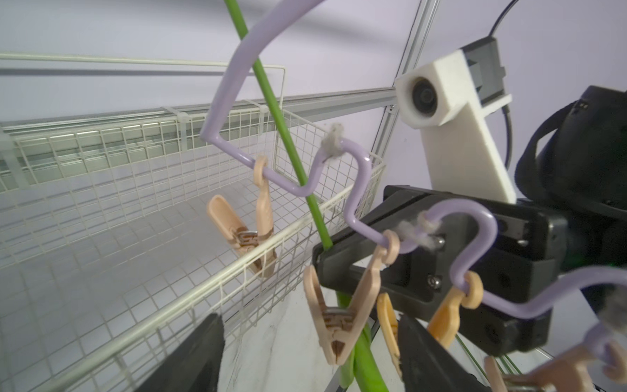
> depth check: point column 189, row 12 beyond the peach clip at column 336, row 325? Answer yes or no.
Yes.
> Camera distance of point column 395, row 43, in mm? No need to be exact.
506 millimeters.
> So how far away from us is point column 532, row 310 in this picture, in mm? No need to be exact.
107 millimeters.
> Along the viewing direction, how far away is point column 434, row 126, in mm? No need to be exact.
146 millimeters.
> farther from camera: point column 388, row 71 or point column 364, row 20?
Point column 388, row 71.
